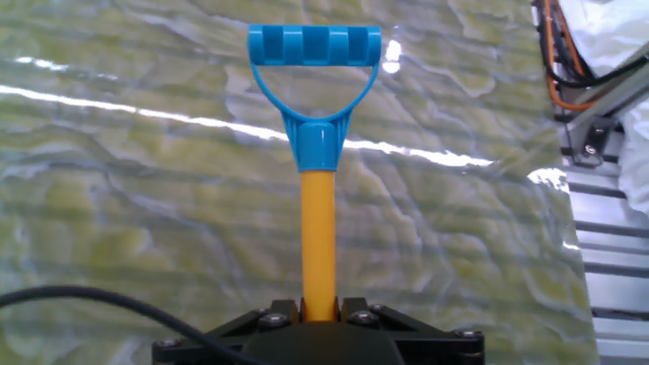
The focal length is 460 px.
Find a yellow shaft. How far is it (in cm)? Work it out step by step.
Pixel: (318, 207)
Edge pixels: (302, 246), (334, 245)
Span in the image = √((334 - 302)² + (246 - 245)²) = 32 px
True span ≈ 1.1 cm
Depth = focal length · true span / span in the image = 460 · 1.1 / 32 = 15.8 cm
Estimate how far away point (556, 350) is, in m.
0.377
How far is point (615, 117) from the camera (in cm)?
45.6
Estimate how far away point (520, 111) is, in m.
0.473
